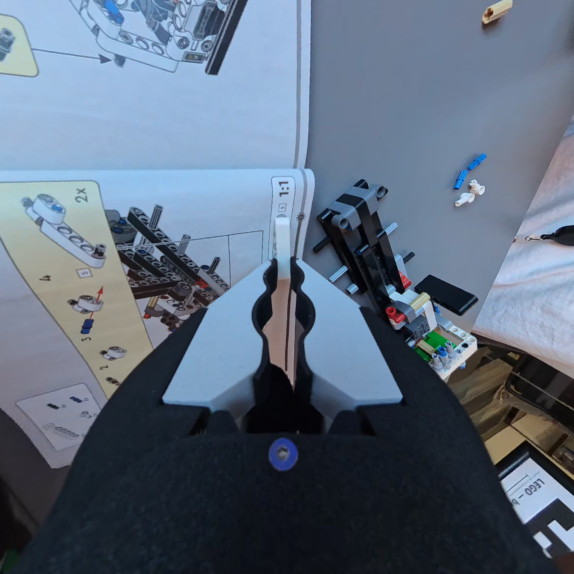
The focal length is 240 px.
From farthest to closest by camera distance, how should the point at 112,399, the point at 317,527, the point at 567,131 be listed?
the point at 567,131
the point at 112,399
the point at 317,527

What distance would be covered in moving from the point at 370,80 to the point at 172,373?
183 mm

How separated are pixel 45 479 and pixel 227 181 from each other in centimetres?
23.8

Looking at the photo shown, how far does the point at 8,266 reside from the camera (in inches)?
3.60

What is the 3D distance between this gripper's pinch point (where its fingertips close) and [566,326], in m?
0.352

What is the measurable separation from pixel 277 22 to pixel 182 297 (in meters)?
0.141

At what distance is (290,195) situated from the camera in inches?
5.19

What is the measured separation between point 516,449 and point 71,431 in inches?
33.55

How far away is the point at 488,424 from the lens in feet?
11.147

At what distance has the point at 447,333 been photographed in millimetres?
264

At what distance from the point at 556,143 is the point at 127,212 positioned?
38.6cm

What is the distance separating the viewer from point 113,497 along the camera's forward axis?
0.144ft

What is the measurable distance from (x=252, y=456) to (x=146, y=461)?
0.022m

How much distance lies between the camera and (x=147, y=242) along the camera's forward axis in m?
0.109

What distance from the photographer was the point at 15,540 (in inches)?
6.17

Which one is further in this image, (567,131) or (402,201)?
(567,131)

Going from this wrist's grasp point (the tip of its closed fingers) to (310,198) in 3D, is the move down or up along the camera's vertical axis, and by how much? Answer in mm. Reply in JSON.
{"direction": "up", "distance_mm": 37}

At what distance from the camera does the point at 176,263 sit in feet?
0.395

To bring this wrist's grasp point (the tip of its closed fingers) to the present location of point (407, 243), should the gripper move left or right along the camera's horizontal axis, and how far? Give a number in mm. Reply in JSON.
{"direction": "right", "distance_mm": 109}

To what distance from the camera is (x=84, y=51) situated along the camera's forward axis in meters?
0.090

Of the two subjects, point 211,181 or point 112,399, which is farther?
point 211,181

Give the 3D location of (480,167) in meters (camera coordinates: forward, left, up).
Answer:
(0.214, -0.172, 0.106)

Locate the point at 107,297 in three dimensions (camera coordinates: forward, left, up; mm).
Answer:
(116, 87, -5)

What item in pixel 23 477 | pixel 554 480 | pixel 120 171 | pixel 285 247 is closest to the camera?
pixel 120 171

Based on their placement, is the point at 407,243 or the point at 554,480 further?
the point at 554,480

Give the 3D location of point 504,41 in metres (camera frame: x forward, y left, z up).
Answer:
(0.168, -0.152, 0.172)

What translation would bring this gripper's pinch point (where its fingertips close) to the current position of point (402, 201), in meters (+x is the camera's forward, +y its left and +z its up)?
(0.041, -0.093, 0.054)
